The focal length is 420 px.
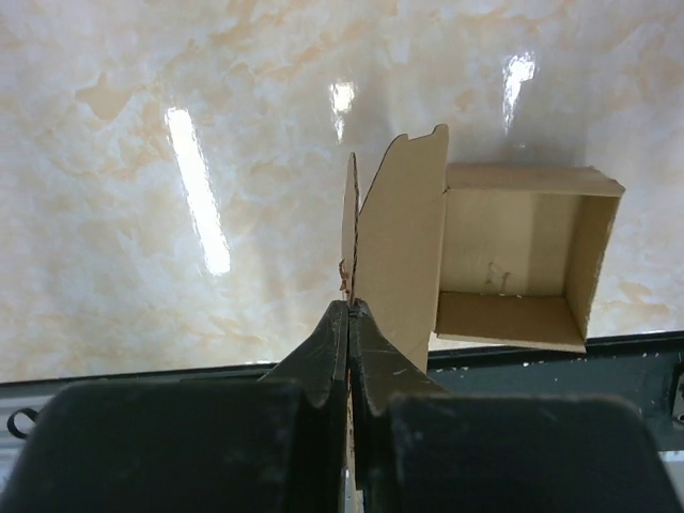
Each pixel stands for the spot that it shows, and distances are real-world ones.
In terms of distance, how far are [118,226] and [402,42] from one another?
264 mm

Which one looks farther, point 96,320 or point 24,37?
point 96,320

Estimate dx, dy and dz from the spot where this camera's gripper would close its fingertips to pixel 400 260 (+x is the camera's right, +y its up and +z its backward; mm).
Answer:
(26, 18, -64)

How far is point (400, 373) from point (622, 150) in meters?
0.303

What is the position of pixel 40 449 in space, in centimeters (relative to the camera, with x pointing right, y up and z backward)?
(-2.3, -1.5, -3.1)

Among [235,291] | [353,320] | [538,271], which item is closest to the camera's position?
[353,320]

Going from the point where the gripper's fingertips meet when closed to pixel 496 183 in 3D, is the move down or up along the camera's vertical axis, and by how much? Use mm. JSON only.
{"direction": "up", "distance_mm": 66}

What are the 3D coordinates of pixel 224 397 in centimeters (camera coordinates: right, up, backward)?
(-1.0, -1.1, -3.4)

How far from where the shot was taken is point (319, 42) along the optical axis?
282 mm

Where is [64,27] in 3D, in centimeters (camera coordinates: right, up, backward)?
(-19.6, 15.9, -28.6)

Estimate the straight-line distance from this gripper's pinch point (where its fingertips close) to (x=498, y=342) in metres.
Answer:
0.181

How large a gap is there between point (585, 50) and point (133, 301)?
15.92 inches

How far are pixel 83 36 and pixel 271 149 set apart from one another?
5.86 inches

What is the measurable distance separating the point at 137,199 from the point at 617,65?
36.4cm

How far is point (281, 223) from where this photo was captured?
33.5 centimetres

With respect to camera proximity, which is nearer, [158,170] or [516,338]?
[516,338]

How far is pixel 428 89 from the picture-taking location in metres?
0.290

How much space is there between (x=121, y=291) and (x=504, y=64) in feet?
1.174

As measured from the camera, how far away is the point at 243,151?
31.4 centimetres

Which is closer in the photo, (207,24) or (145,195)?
(207,24)

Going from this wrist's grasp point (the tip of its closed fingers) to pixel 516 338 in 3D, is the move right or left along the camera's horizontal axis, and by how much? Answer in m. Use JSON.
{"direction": "right", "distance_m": 0.117}

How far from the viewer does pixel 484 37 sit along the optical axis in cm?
27.5

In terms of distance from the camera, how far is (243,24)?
0.918ft

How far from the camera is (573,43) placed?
0.274m

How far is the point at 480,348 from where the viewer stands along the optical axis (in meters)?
0.373

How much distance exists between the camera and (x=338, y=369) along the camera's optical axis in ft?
0.282

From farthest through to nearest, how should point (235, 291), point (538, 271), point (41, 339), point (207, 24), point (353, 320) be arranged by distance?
point (41, 339), point (235, 291), point (538, 271), point (207, 24), point (353, 320)
